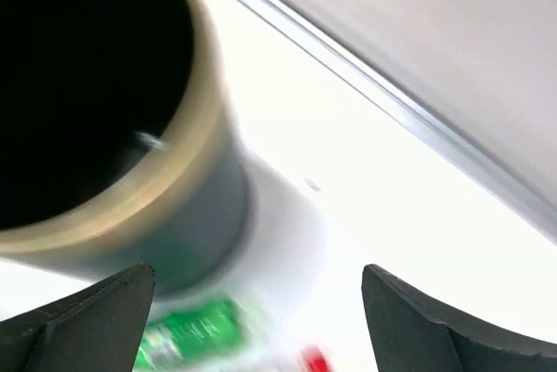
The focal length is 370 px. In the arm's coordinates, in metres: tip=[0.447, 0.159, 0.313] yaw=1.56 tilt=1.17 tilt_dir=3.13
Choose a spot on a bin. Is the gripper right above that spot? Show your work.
Bin: at (207, 219)
Going straight down, the gripper lands at: (266, 314)
Offset right in the picture ≈ -0.050 m
Offset up in the picture ≈ 0.072 m
Picture right, in the arm's axes = (cos(yaw), sin(yaw)) = (cos(1.56), sin(1.56)) = (0.011, 1.000)
Picture up, in the arm's axes = (-sin(yaw), cos(yaw)) = (-1.000, 0.011)
Move = offset right × picture right + offset up × picture up = -0.050 × (0.011, 1.000) + 0.072 × (-1.000, 0.011) = (-0.073, -0.049) m
New position = tip + move = (0.447, 0.159) + (-0.073, -0.049) = (0.374, 0.110) m
Distance to move = √((-0.073)² + (-0.049)²) = 0.088 m
Lined up (within 0.02 m)? 0.088 ≥ 0.02, so no
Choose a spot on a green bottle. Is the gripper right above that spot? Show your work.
Green bottle: at (191, 330)
Going straight down, the gripper lands at: (266, 314)
Offset right in the picture ≈ -0.076 m
Offset up in the picture ≈ -0.020 m
Picture right, in the arm's axes = (cos(yaw), sin(yaw)) = (cos(1.56), sin(1.56)) = (0.011, 1.000)
Picture up, in the arm's axes = (-sin(yaw), cos(yaw)) = (-1.000, 0.011)
Move = offset right × picture right + offset up × picture up = -0.076 × (0.011, 1.000) + (-0.020) × (-1.000, 0.011) = (0.019, -0.076) m
New position = tip + move = (0.447, 0.159) + (0.019, -0.076) = (0.466, 0.083) m
Distance to move = √(0.019² + (-0.076)²) = 0.078 m
Lined up (within 0.02 m)? 0.078 ≥ 0.02, so no
